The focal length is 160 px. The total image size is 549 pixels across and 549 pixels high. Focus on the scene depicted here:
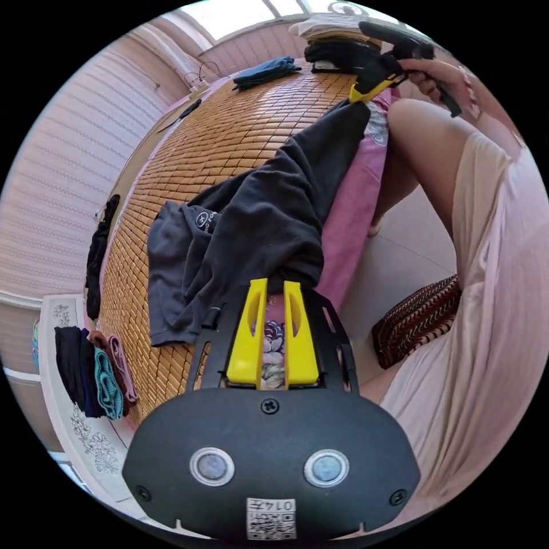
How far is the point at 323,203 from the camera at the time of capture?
0.22 metres

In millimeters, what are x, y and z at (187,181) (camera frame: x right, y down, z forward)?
(-254, -282, 369)

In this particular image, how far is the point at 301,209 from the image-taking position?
0.682 feet

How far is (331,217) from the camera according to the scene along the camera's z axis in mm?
225

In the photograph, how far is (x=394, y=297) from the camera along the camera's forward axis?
0.66m

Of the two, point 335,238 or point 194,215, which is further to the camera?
point 194,215

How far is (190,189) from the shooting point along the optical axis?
1.159 feet

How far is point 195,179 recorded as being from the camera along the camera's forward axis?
352 mm

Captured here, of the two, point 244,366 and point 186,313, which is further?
point 186,313

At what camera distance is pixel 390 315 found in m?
0.52

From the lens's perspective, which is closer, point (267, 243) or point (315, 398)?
point (315, 398)

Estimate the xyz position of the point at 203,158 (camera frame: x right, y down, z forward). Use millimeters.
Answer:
(-212, -355, 362)

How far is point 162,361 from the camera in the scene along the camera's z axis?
0.31 meters

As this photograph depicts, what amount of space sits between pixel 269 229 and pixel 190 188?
0.32 m

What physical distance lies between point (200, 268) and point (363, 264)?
0.75 meters

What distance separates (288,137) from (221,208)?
0.21 meters

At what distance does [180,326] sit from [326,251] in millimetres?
286

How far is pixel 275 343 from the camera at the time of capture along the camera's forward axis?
232mm

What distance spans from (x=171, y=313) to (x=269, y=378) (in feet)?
0.74

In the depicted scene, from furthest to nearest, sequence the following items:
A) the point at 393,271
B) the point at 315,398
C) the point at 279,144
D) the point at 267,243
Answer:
1. the point at 393,271
2. the point at 279,144
3. the point at 267,243
4. the point at 315,398

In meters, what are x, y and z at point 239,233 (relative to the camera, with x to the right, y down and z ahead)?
(-0.053, -0.067, 0.223)

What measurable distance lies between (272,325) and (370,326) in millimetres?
664

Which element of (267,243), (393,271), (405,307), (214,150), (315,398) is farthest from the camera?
(393,271)
